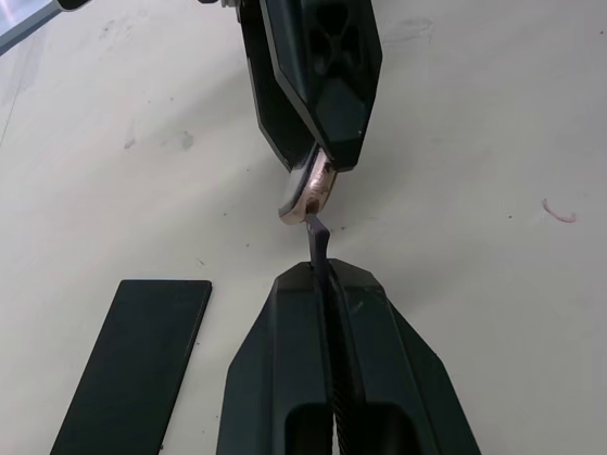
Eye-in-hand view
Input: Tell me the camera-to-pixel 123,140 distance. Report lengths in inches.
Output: 11.8
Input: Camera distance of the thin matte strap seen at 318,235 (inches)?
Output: 3.6
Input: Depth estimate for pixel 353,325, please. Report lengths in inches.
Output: 2.7
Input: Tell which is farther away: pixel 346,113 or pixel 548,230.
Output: pixel 548,230
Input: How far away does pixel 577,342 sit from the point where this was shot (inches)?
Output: 4.7
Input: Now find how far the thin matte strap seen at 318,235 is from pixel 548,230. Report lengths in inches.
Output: 3.5
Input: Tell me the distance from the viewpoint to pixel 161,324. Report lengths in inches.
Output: 7.3
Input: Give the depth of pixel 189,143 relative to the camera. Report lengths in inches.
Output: 10.2
